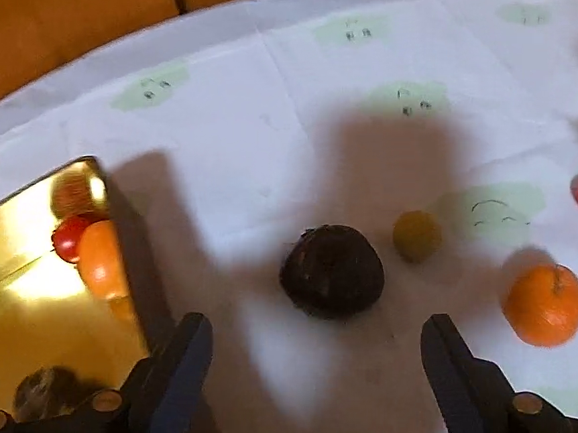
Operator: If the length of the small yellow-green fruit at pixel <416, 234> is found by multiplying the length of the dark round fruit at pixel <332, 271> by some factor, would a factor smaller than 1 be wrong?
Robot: No.
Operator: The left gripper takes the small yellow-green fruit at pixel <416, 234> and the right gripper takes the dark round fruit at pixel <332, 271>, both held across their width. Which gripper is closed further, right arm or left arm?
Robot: Left arm.
